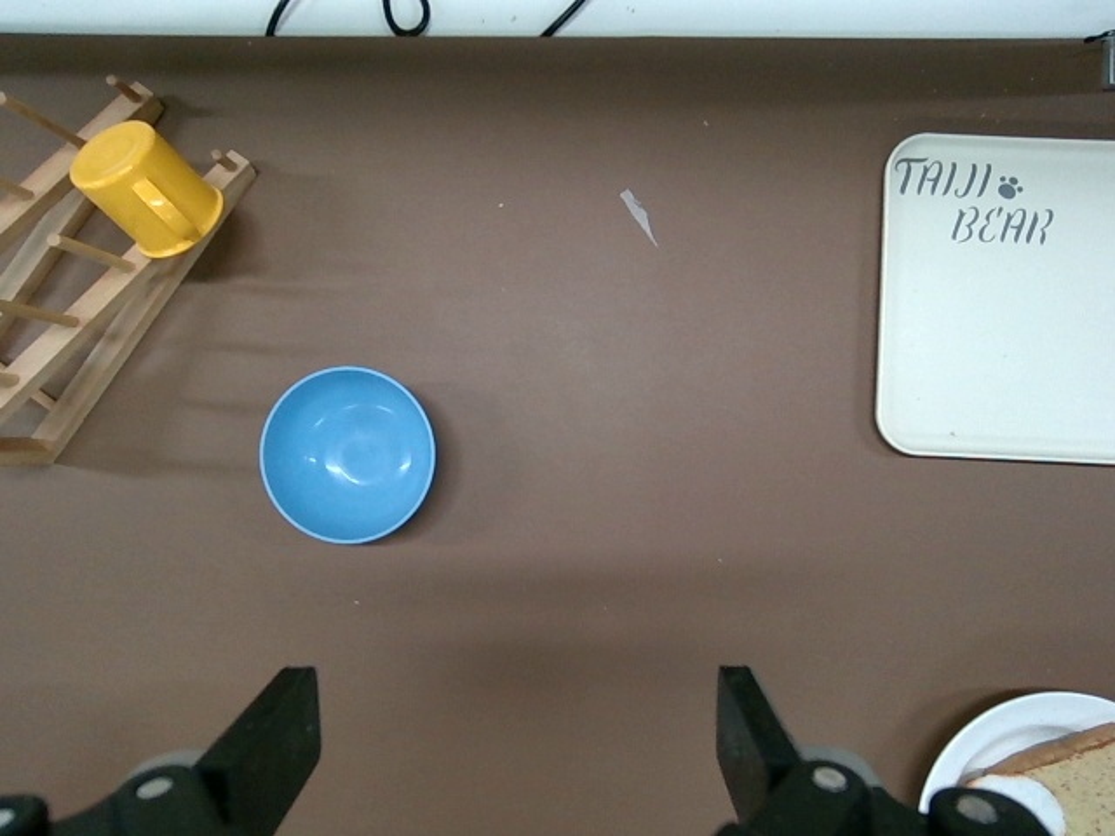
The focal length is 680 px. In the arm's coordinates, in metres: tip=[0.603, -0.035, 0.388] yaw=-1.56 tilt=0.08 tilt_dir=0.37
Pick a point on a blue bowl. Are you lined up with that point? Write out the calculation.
Blue bowl: pixel (345, 444)
Going straight down, the gripper lands at: (566, 496)
Error right in the image ≈ -0.178 m
Error up in the image ≈ 0.047 m
Image right, in the arm's axes = (cos(yaw), sin(yaw)) = (cos(-1.56), sin(-1.56)) = (0.011, -1.000)
Image up, in the arm's axes = (-sin(yaw), cos(yaw)) = (1.000, 0.011)
Move = error right × image right + error up × image up = -0.178 × (0.011, -1.000) + 0.047 × (1.000, 0.011) = (0.045, 0.179) m
Goal = tip + move = (0.603, -0.035) + (0.045, 0.179) = (0.648, 0.144) m
Distance to move = √(0.045² + 0.179²) = 0.185 m
Lined up (within 0.02 m)? 0.185 ≥ 0.02, so no
